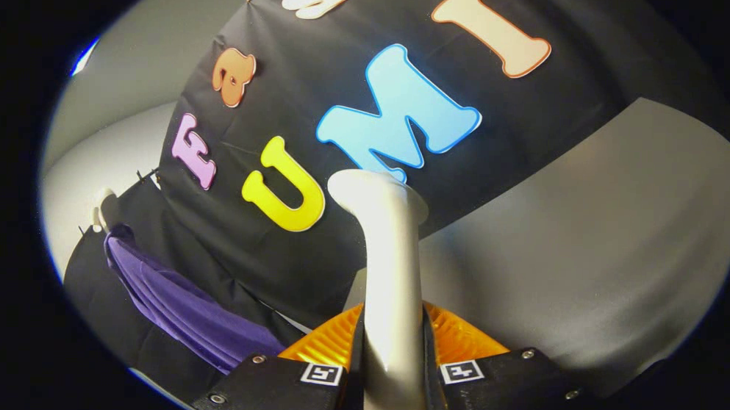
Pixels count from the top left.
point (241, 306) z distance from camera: 95.4 centimetres
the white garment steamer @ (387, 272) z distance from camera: 12.2 centimetres
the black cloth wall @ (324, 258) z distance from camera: 84.7 centimetres
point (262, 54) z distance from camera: 55.3 centimetres
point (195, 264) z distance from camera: 91.8 centimetres
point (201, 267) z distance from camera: 92.8 centimetres
